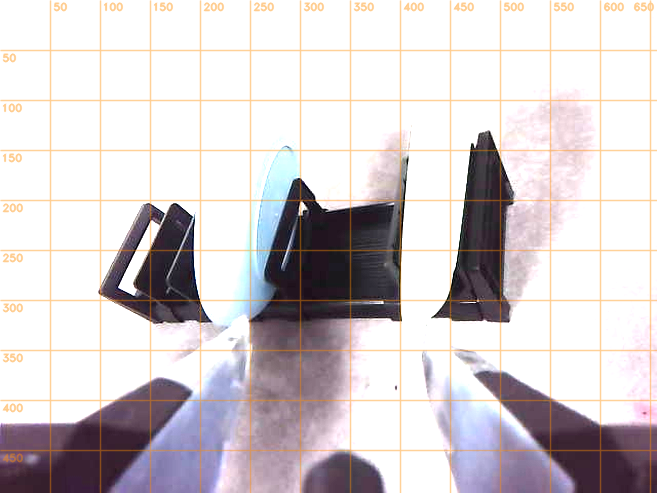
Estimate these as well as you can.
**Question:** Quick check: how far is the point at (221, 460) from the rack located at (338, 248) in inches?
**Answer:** Roughly 13.9 inches.

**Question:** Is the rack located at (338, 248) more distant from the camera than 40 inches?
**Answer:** No.

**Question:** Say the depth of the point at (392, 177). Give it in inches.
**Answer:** Roughly 19.0 inches.

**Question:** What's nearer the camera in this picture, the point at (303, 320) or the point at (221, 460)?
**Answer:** The point at (221, 460).

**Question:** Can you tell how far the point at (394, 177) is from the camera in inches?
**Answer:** Roughly 19.0 inches.

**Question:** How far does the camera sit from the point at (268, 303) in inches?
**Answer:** Roughly 16.4 inches.

